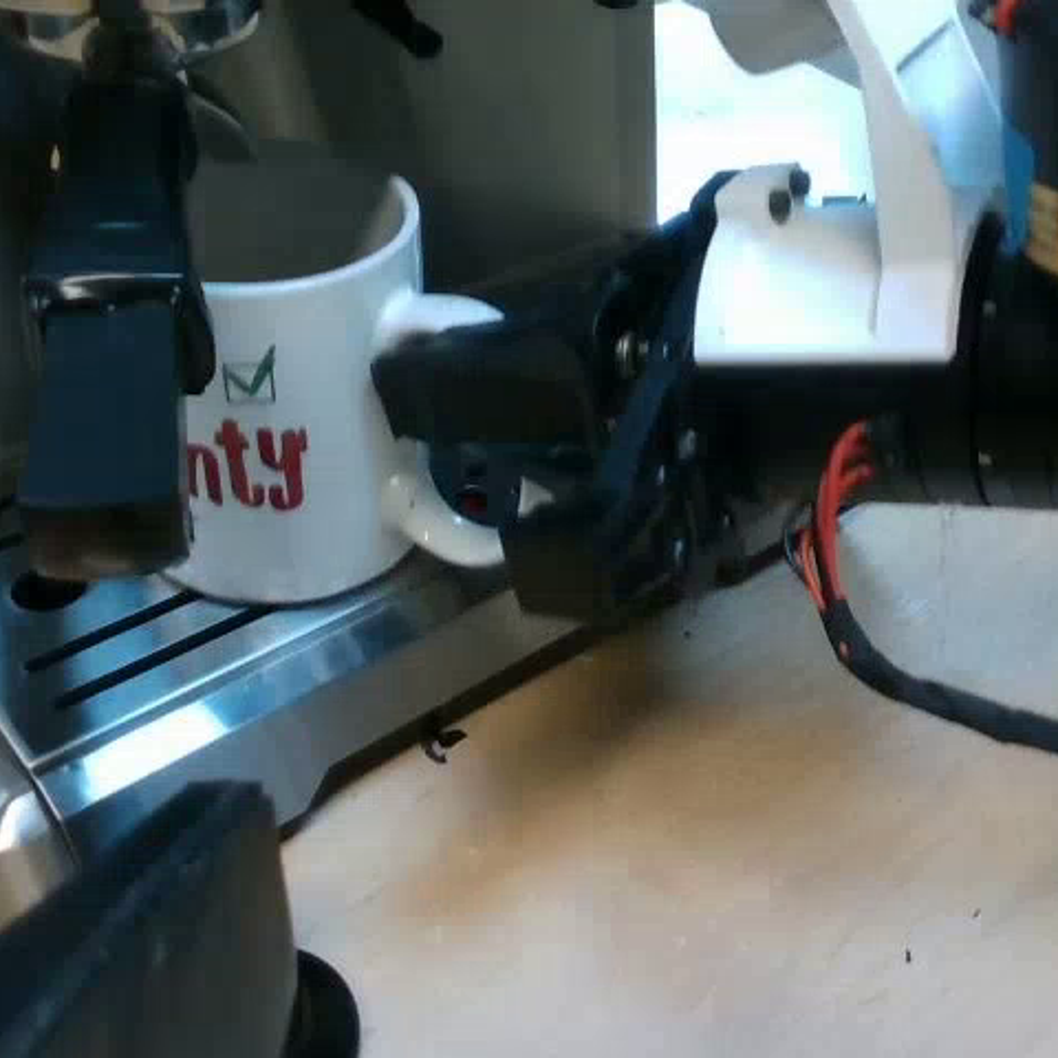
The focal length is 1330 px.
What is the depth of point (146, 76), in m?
0.256
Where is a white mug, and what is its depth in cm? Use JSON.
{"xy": [311, 501], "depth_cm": 32.8}
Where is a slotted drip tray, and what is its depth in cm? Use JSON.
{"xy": [71, 666], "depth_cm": 33.0}
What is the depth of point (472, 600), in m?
0.368
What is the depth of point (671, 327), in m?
0.263
